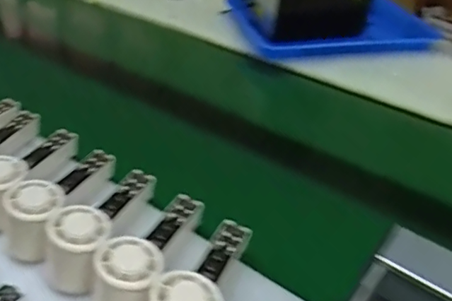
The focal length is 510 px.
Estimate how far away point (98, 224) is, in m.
0.476
